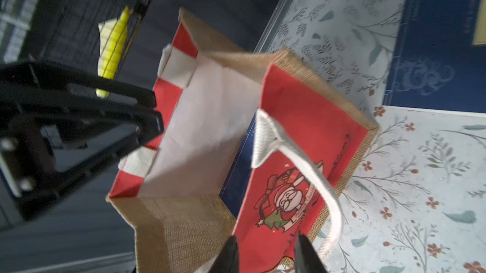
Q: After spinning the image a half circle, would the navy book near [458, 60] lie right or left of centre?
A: left
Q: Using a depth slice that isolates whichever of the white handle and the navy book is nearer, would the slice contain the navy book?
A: no
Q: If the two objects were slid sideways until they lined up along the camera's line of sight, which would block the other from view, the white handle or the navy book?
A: the white handle
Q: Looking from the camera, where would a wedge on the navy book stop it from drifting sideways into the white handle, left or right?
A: left
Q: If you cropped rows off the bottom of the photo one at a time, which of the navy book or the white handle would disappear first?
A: the white handle
